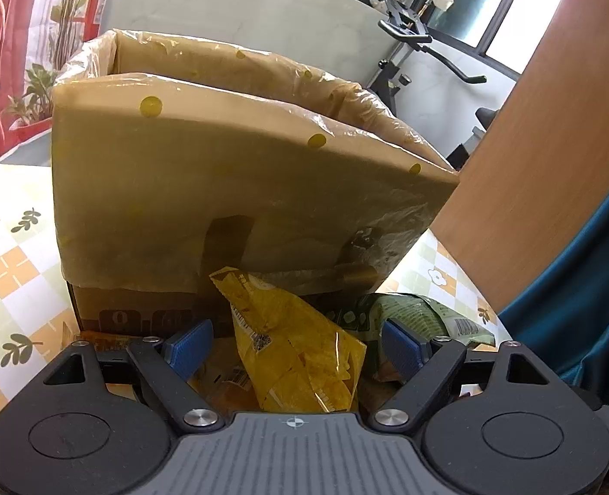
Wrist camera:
At what distance from the camera does the spot at (187, 4) appear?
Answer: 99.9 cm.
How far does the spot at (277, 247) lie from the point of view of this shot?
Answer: 19.8 cm.
Can you tell how far the spot at (29, 318) is from the camera?
Answer: 18.0 cm.
Estimate the camera's range to the spot at (247, 216).
Answer: 17.0 cm.
What distance is the spot at (88, 470) from the camera at?
Answer: 3.7 cm.
